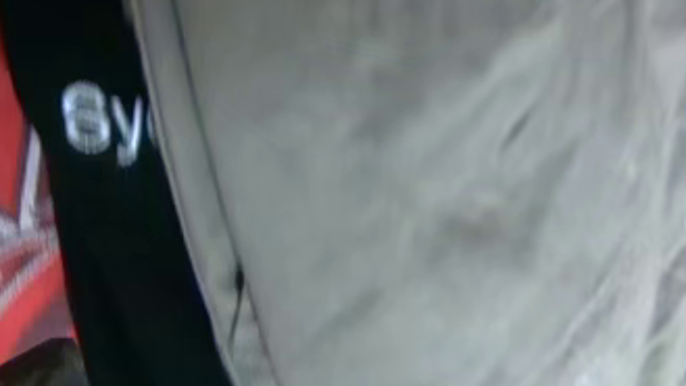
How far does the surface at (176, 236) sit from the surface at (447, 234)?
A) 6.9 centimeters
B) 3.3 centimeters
A
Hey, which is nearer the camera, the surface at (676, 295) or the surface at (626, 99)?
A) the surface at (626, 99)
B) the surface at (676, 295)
A
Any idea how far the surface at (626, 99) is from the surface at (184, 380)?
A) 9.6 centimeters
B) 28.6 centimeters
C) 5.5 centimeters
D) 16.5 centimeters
D
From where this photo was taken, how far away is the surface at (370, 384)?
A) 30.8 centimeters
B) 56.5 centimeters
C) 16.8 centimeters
C
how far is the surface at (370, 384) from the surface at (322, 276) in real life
3.3 centimeters
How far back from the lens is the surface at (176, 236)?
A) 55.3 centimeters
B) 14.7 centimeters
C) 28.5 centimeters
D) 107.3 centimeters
B
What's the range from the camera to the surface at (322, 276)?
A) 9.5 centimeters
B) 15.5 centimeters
B
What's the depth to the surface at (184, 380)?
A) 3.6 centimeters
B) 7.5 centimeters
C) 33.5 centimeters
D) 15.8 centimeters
D
